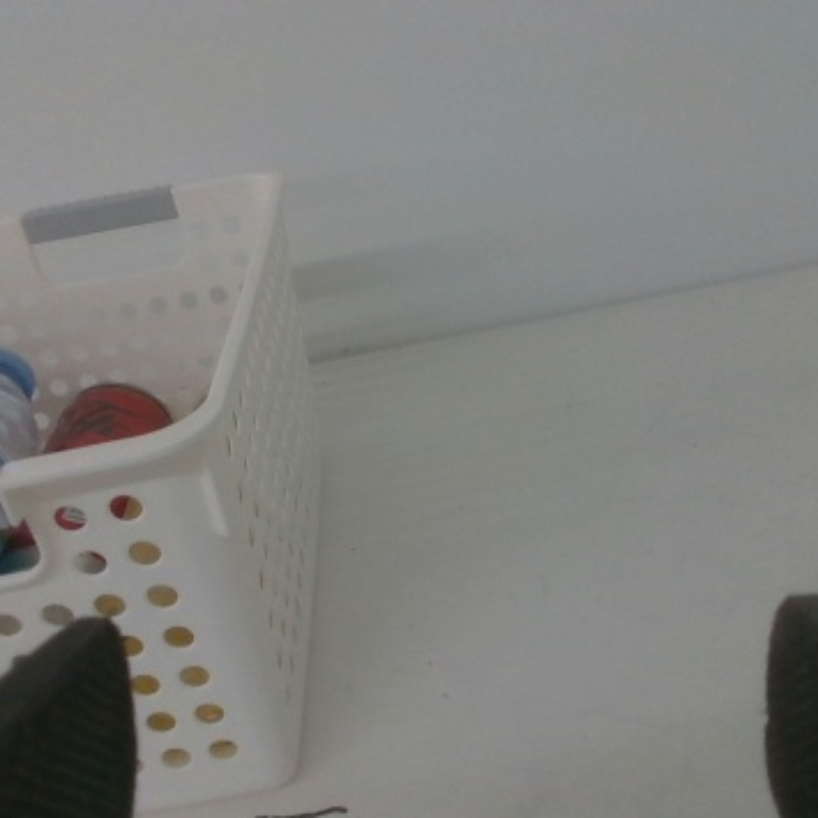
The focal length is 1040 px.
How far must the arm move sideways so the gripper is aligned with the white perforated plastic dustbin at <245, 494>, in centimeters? 6 centimeters to the left
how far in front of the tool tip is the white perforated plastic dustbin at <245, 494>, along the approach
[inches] 7 inches
